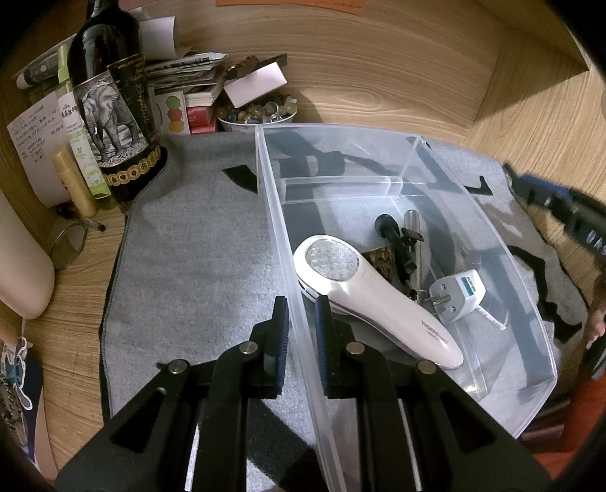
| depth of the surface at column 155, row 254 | 0.175 metres |
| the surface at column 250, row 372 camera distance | 0.068 metres |
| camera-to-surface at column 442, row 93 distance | 0.321 metres |
